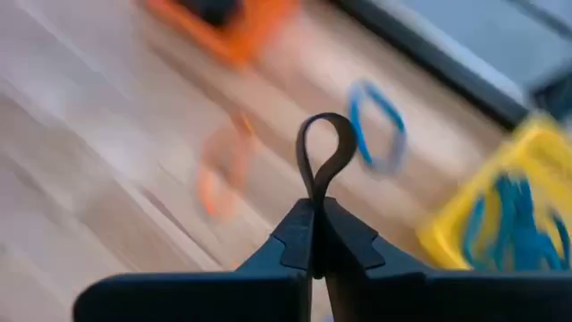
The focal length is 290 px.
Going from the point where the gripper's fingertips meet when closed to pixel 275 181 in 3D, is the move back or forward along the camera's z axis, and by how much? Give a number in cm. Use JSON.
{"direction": "forward", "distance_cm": 11.7}

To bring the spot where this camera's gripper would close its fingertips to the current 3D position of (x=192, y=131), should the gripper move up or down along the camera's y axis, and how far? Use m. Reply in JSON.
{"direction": "up", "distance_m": 0.042}

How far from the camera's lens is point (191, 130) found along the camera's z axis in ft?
0.76

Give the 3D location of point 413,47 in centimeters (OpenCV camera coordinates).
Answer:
(10.4, -9.7, 24.7)

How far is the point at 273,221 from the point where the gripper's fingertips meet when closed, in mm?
116

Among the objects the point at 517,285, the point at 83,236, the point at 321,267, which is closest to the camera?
the point at 517,285

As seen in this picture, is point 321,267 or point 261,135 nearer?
point 321,267

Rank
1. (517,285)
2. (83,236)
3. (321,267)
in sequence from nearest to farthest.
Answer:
(517,285) → (321,267) → (83,236)

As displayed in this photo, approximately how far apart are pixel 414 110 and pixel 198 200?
0.629ft

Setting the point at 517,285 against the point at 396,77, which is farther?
the point at 396,77

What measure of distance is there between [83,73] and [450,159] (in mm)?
313

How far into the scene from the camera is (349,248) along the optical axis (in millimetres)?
68

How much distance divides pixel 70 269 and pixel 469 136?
0.33m

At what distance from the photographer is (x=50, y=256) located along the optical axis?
0.20 metres

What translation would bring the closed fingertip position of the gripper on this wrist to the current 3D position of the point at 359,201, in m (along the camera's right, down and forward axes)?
(0.042, 0.013, 0.117)

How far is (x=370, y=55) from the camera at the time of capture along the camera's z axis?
0.26 metres

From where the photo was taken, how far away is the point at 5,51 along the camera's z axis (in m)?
0.24

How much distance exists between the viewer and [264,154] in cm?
23.1

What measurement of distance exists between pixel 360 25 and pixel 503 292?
0.890 ft

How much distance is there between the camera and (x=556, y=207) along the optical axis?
0.21m

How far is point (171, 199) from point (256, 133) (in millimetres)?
83

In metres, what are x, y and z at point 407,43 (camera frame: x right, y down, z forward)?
(0.100, -0.100, 0.247)

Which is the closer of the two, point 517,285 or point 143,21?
point 517,285

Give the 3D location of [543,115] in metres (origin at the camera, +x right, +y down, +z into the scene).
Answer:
(0.198, -0.035, 0.225)

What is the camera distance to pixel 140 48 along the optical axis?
0.812 feet

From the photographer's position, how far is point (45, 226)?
0.687ft

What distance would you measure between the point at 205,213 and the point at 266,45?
152 millimetres
